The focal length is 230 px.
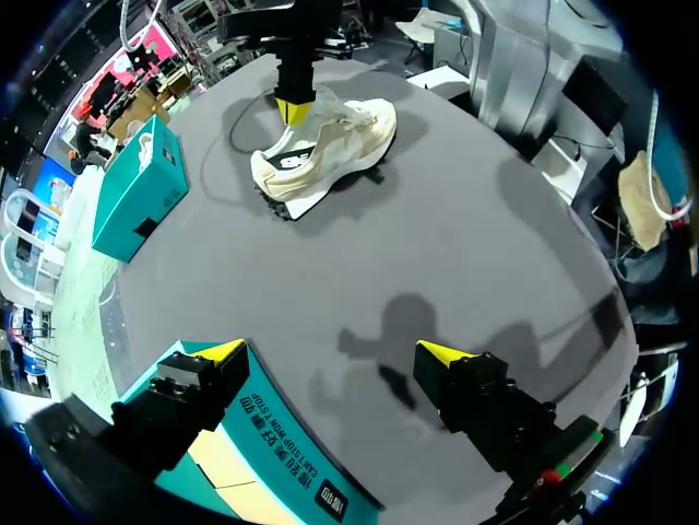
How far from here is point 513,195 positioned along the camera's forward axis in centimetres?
31.0

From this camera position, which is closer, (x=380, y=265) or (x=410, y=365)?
(x=410, y=365)

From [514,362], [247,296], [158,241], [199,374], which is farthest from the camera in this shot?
[158,241]

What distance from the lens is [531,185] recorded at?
1.008 ft

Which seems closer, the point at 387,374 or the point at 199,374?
the point at 199,374

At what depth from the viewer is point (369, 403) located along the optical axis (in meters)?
0.269

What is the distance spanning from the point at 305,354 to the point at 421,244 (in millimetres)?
228

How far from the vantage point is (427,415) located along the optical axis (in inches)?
9.79

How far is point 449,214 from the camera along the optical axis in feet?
1.065

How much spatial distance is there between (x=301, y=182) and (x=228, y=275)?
7.90 inches

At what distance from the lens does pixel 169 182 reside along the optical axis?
402mm

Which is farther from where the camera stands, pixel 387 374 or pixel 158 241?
pixel 158 241

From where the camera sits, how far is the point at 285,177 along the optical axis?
0.980 ft

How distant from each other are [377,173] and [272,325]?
0.297m

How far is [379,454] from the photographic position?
0.240 m

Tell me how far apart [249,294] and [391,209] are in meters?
0.261

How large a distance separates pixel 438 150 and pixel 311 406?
0.471 m

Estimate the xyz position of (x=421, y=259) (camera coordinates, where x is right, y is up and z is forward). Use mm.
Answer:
(112, 3, 315)

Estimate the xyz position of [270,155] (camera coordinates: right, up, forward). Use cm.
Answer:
(-11.0, 16.4, 32.0)

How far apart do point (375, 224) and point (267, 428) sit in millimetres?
316

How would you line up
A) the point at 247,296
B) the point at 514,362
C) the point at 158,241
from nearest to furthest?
the point at 514,362
the point at 247,296
the point at 158,241

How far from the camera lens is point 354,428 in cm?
26.0

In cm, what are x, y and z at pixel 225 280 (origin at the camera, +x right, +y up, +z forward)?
(-20.1, -3.2, 36.4)
